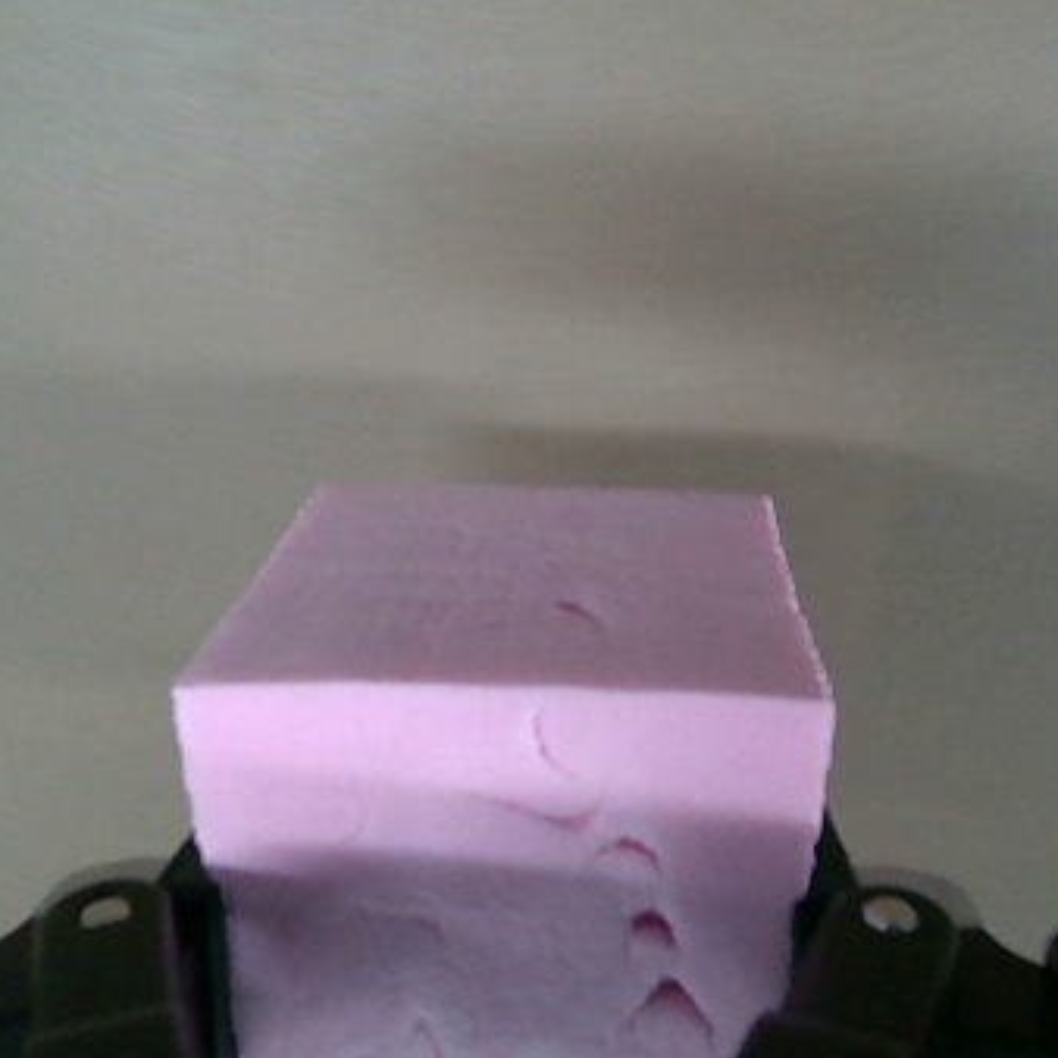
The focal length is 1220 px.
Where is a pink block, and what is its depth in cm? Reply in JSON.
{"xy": [508, 730], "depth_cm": 11.5}
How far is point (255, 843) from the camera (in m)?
0.118
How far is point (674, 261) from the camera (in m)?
0.228
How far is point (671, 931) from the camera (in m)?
0.121
